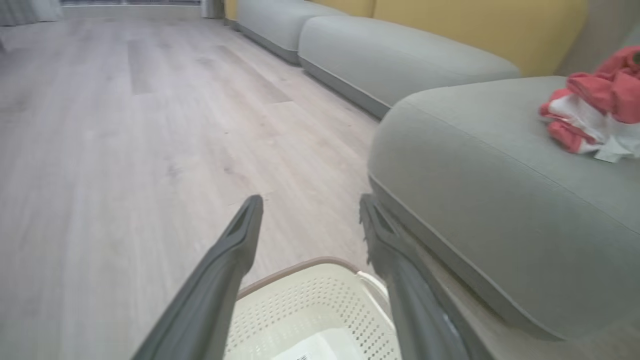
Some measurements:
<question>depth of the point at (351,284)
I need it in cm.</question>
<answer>44.3 centimetres</answer>
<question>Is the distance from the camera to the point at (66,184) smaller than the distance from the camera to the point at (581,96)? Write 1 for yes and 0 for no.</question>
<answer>0</answer>
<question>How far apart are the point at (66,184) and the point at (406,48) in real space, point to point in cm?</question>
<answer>133.9 centimetres</answer>
